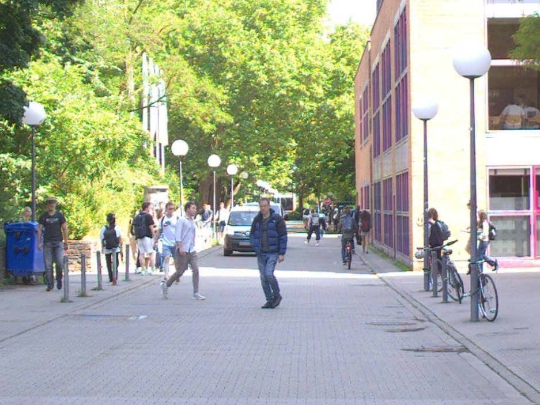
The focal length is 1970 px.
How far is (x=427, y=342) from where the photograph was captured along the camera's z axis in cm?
2374

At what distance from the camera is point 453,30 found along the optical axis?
2079 inches

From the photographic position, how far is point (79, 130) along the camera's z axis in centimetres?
5213

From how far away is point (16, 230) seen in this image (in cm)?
4343

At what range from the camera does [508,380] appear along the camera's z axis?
59.8 ft

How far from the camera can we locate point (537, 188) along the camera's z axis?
6285cm

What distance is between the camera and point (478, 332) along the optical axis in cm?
2528

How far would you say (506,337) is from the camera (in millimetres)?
23975

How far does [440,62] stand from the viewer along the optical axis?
52.8 meters
